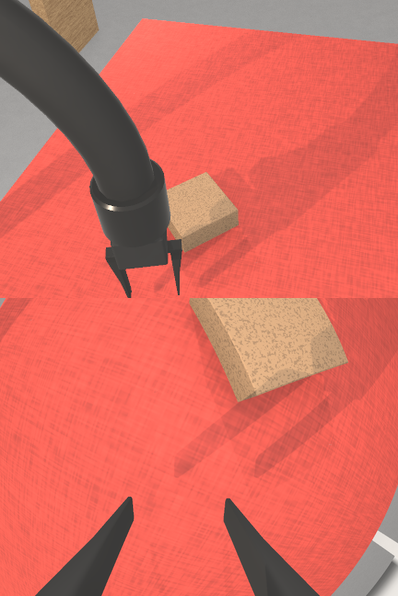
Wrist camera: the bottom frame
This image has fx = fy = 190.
Operator: Which sits closer to the camera, the box at (269, 340) or point (317, 512), in this frame?
Robot: box at (269, 340)
Operator: Can you tell how far point (349, 518) is from the camera, in cm? Leave out the unit.
Robot: 16.7
Operator: depth of point (330, 555)
I need it in cm. Leave out the unit.
Robot: 17.3
Operator: Does point (51, 541) fall at a range of less than 8 cm from the camera? Answer yes or no.
Robot: no
Operator: please estimate depth for point (355, 502)
I need it in cm. Leave out the unit.
Robot: 16.5
Operator: Is point (170, 537) less than 30 cm away from where the picture was taken? Answer yes or no.
Robot: yes
